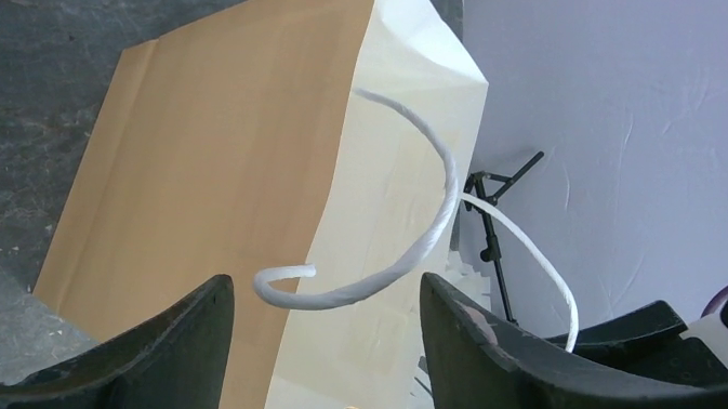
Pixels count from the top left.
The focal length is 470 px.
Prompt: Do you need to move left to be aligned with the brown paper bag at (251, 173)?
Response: yes

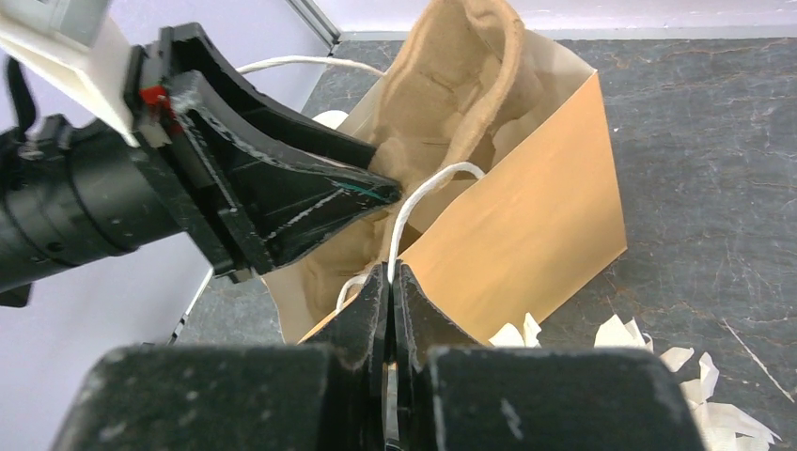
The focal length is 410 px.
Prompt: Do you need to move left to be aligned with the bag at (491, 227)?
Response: no

